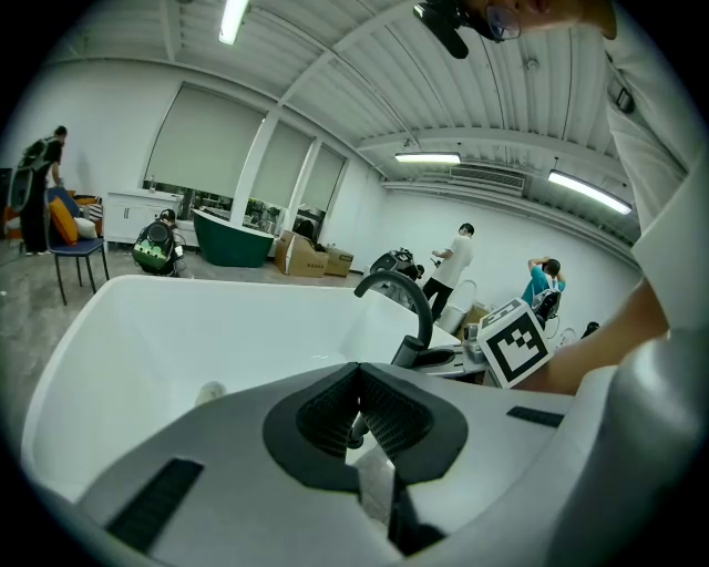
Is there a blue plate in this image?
nope

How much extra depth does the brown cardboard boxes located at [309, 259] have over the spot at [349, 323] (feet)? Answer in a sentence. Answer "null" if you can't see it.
The depth offset of the brown cardboard boxes located at [309, 259] relative to the spot at [349, 323] is 5.2 feet.

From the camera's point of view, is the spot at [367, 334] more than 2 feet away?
yep

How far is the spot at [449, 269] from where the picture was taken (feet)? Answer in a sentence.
The spot at [449, 269] lies at roughly 6.6 feet from the camera.

